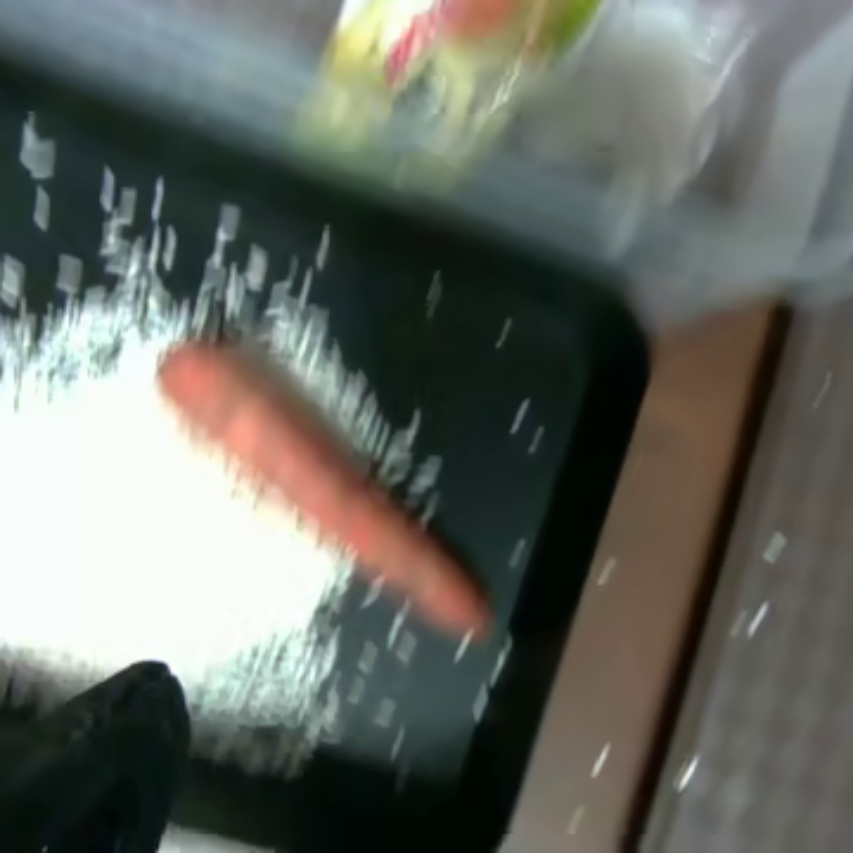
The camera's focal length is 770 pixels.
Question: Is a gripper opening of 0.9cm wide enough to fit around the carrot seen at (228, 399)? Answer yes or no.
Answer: no

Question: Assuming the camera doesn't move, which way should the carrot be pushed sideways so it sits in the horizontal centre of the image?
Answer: right

